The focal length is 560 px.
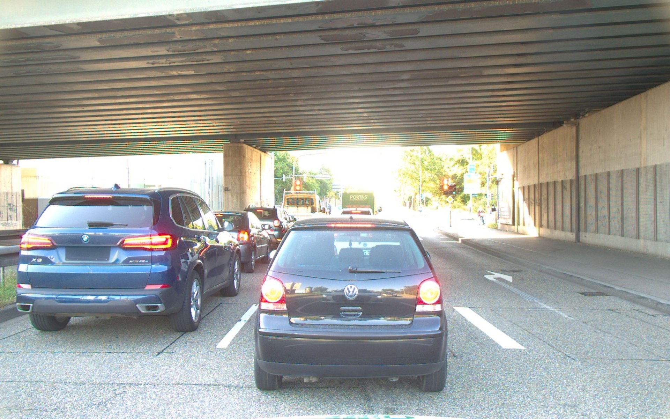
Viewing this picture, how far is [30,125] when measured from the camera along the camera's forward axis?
24513 millimetres

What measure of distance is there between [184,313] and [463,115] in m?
19.1

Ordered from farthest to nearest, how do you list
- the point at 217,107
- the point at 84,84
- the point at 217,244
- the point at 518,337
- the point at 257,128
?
the point at 257,128, the point at 217,107, the point at 84,84, the point at 217,244, the point at 518,337

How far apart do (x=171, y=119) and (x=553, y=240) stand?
16.4m

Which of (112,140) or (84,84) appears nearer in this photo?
(84,84)

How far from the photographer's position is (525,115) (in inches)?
936

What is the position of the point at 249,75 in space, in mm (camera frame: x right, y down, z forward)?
(-2550, -3487, 15746)

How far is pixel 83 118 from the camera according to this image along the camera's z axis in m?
22.8

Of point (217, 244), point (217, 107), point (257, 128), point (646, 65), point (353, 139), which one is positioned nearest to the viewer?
point (217, 244)

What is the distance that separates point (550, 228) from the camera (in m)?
25.4

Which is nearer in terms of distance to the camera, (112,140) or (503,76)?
(503,76)

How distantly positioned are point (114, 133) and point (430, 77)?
59.6ft

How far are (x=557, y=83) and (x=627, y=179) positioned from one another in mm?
3614

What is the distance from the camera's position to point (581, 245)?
19550 millimetres

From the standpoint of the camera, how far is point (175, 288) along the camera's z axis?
20.8ft

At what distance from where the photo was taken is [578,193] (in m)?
21.6

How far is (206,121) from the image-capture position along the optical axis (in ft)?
78.7

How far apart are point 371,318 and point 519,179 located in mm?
28376

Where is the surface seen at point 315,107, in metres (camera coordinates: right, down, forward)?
(-0.92, -3.49, 20.94)

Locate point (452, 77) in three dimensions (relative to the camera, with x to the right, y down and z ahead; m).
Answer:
(3.30, -3.61, 16.57)

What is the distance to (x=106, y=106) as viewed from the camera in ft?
66.5

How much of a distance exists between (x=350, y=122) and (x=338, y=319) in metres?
21.2

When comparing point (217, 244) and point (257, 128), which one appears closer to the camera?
point (217, 244)
